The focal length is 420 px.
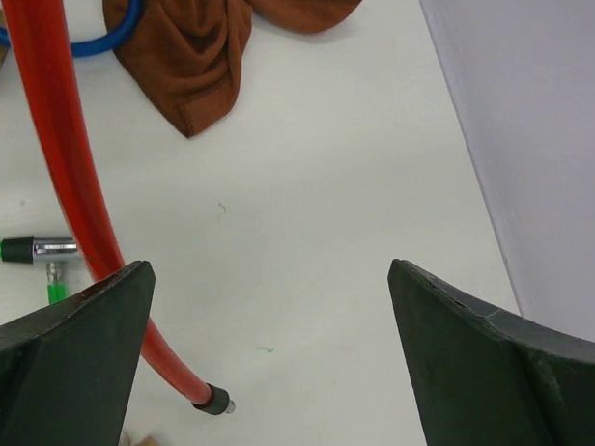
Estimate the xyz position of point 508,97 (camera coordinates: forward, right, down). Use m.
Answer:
(0.579, 0.286, -0.171)

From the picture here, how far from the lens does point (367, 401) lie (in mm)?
432

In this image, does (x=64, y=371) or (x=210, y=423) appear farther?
(x=210, y=423)

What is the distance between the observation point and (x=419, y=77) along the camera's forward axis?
1.893ft

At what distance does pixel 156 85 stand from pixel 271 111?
4.77 inches

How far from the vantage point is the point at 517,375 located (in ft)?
0.242

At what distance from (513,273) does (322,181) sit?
35.4 centimetres

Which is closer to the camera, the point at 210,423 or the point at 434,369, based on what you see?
the point at 434,369

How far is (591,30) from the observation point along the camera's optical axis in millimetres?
491

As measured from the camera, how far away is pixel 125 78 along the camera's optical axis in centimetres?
35.4

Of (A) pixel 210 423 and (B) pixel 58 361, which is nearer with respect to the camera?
(B) pixel 58 361

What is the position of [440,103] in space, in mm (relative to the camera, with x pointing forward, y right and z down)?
(592, 199, -167)

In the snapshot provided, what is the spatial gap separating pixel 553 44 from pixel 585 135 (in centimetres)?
11.8

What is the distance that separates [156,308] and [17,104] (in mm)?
191

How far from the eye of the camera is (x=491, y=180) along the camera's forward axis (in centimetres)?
62.1

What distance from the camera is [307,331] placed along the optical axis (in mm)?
408

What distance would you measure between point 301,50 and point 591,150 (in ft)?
1.211

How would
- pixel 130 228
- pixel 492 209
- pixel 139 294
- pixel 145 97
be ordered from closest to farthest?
pixel 139 294 → pixel 130 228 → pixel 145 97 → pixel 492 209

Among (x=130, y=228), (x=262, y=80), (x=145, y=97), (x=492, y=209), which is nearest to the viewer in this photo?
(x=130, y=228)

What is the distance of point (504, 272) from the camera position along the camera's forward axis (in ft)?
1.975

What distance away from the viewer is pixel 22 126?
304mm

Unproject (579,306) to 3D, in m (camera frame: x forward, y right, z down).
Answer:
(0.573, 0.374, 0.111)

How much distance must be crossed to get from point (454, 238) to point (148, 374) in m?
0.408
